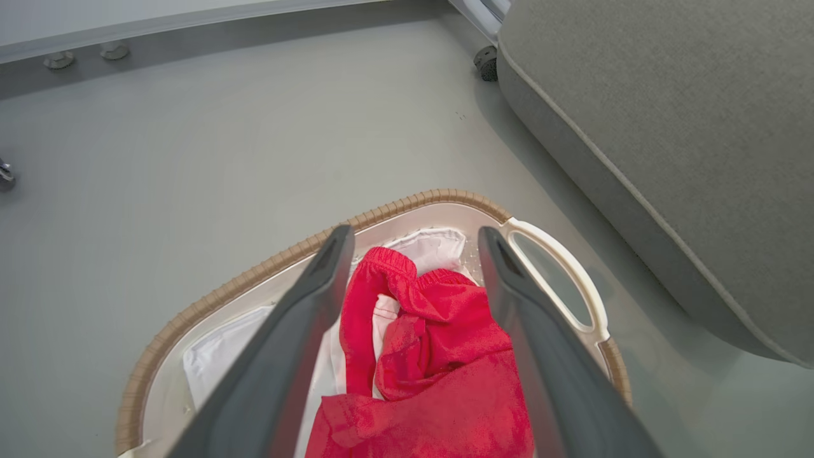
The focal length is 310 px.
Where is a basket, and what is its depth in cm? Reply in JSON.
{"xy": [254, 276], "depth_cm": 20.6}
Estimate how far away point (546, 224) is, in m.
0.462
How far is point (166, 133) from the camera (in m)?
0.407
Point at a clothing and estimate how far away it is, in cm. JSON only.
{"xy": [439, 357], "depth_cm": 23.9}
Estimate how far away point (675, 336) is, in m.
0.416
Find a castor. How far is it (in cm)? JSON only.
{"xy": [486, 64], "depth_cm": 56.5}
